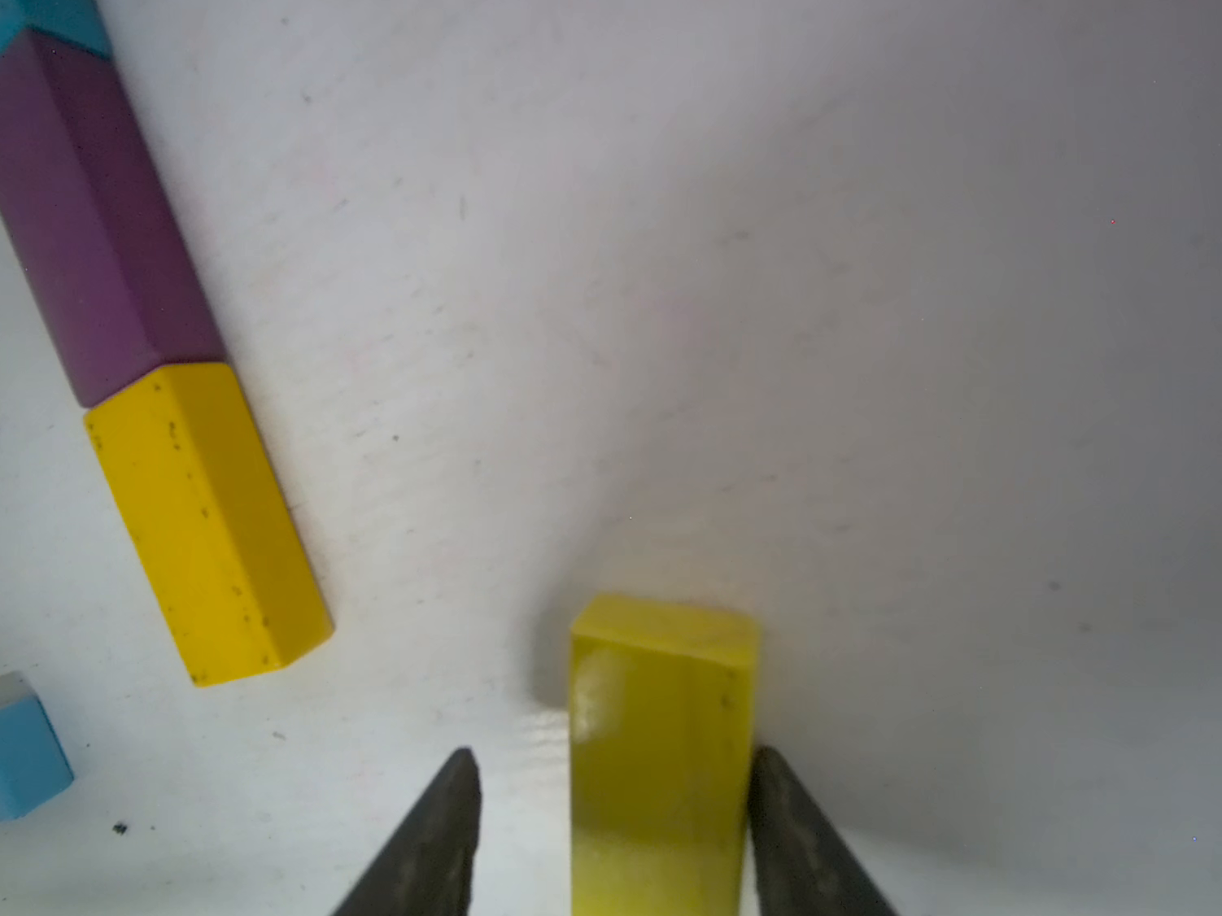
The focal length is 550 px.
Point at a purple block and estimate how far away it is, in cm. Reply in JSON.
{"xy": [48, 113], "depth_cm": 9.8}
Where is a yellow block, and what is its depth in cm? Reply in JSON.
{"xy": [178, 445], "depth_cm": 10.4}
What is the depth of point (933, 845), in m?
0.089
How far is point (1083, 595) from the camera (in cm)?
7.6
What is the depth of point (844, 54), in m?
0.071
